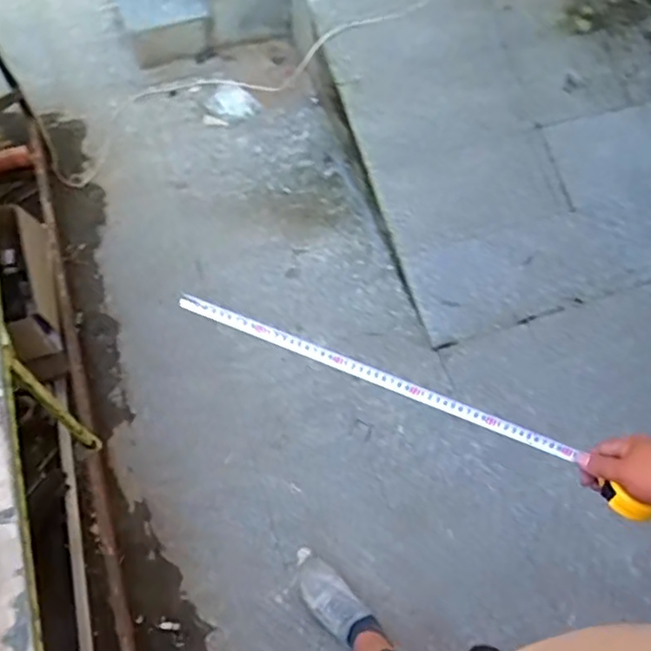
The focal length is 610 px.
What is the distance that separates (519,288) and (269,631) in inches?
47.34

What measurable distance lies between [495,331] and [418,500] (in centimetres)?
55.8

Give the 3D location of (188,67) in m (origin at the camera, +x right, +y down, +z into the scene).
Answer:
(-0.526, -0.988, 2.461)

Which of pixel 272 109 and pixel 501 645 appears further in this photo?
pixel 272 109

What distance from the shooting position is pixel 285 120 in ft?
7.441

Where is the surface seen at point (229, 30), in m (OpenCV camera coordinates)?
(-0.355, -1.100, 2.403)

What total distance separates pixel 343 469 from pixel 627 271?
3.794ft

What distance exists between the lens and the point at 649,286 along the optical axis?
6.364 ft

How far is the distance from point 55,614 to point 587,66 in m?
2.427

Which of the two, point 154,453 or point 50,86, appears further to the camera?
point 50,86

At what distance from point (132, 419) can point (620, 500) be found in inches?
51.40

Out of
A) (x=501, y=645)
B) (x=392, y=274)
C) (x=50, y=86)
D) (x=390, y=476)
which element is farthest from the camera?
(x=50, y=86)

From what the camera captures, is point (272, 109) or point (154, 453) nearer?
point (154, 453)

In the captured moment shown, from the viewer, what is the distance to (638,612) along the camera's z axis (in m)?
1.369

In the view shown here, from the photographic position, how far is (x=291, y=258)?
1931 millimetres

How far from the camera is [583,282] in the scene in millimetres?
1911

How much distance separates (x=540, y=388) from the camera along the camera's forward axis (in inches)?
66.08

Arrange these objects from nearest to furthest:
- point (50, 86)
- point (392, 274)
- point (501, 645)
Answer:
point (501, 645), point (392, 274), point (50, 86)

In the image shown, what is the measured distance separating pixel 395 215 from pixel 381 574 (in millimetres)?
1072

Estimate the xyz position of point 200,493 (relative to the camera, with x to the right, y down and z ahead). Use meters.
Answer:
(-0.318, 0.429, 1.537)

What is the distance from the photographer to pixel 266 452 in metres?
1.586

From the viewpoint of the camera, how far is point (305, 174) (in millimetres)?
2130

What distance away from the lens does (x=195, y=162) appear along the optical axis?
7.013ft
